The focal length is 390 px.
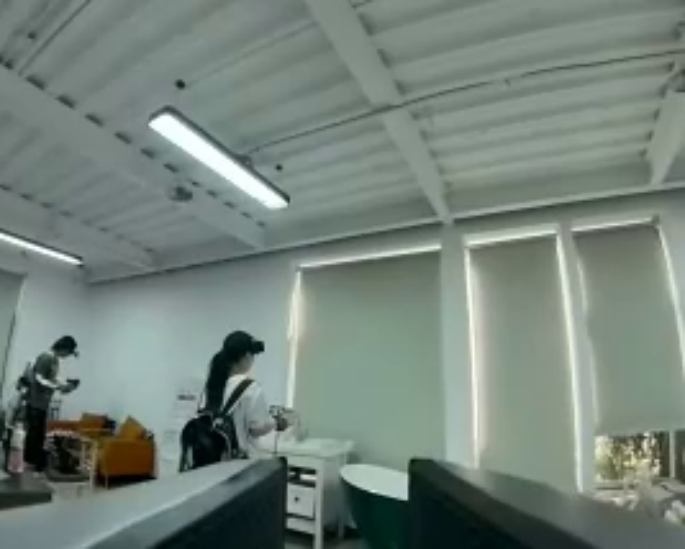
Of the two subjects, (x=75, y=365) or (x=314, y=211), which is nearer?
(x=314, y=211)

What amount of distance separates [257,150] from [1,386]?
16.251 feet

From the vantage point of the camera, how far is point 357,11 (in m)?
1.681

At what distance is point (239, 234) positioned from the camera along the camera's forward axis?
3730mm

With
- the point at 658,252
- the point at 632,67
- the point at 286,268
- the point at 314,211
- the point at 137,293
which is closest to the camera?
the point at 632,67

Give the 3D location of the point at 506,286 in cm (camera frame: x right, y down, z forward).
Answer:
(141.6, 10.3, 320.0)

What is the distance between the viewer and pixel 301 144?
2721 millimetres

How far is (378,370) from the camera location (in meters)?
3.487

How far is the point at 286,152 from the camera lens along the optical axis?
2794 millimetres

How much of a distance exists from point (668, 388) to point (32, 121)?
15.886 ft

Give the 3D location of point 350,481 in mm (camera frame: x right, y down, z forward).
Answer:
(54, 1450, 2544)

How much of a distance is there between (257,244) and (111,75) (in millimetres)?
2235

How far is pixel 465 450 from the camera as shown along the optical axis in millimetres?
2920

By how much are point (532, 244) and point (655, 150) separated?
1.258m

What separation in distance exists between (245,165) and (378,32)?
1169 mm

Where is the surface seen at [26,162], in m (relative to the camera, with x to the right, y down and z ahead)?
(-2.777, -0.967, 2.779)

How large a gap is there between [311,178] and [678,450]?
3.585 meters

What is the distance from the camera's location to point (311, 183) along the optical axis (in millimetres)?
3215

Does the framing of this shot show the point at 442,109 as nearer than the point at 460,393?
Yes

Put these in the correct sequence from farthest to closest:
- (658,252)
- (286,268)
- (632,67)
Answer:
(286,268)
(658,252)
(632,67)

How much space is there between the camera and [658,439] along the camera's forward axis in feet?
7.585

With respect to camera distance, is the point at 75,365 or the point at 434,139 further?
the point at 75,365

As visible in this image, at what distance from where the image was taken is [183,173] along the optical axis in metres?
3.054
